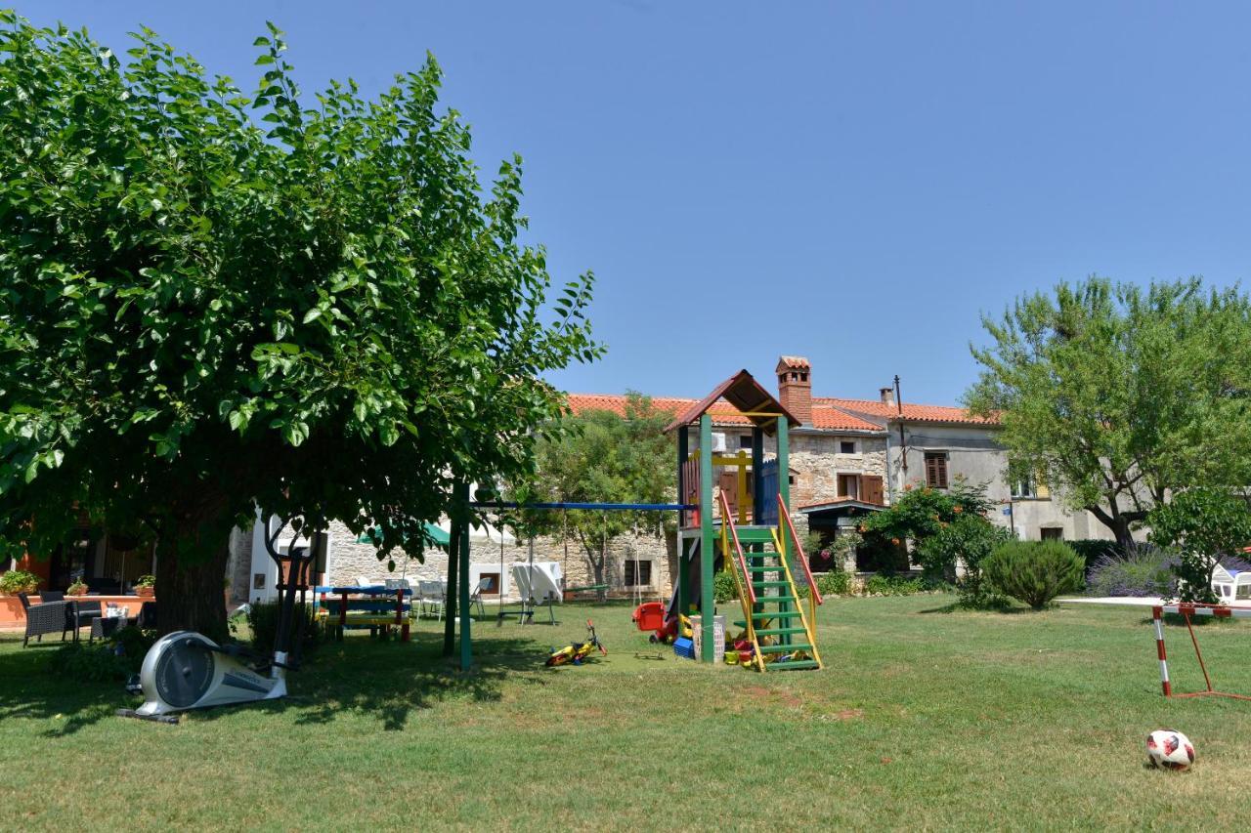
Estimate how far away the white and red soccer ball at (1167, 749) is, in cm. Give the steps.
Edge pixels: (1145, 749), (1195, 749)
Physical size: about 31.1 cm
Apparent size = 1195 - 1145 = 50 px
Focal length: about 870 px
Distance from the camera = focal length * physical size / apparent size = 870 * 31.1 / 50 = 541.1 cm
